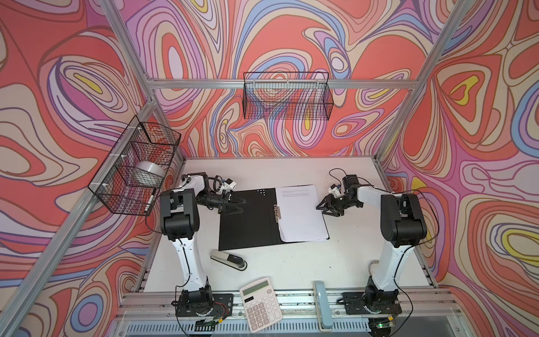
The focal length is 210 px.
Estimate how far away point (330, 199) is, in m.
0.907
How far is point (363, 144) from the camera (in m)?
1.221
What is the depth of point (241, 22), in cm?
78.0
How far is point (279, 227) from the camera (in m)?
0.940
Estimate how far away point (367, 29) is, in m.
0.795
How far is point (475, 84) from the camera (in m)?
0.676
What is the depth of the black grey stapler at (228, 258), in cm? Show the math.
Opposite edges: (210, 250), (246, 267)
Physical size ~ 16.6 cm
Size in the image = sqrt((246 - 210)**2 + (267 - 250)**2) = 40 px
Distance = focal length * physical size / size in the image = 210 * 16.6 / 40 = 87.2 cm
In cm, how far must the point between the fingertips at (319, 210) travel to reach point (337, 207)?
11.0
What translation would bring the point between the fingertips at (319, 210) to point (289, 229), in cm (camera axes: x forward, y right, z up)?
-5.7, -15.2, -7.5
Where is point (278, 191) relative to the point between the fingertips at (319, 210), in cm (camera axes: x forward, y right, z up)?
8.4, -19.7, 8.8
